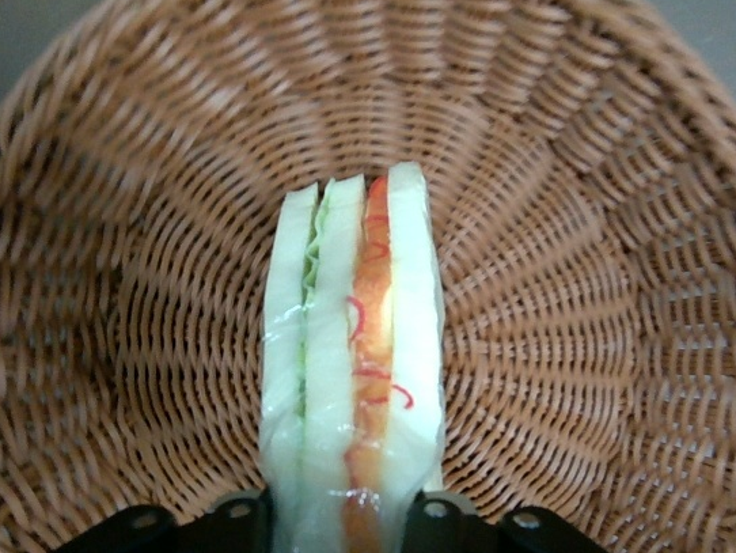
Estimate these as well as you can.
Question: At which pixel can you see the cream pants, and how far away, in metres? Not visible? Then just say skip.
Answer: skip

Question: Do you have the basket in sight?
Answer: yes

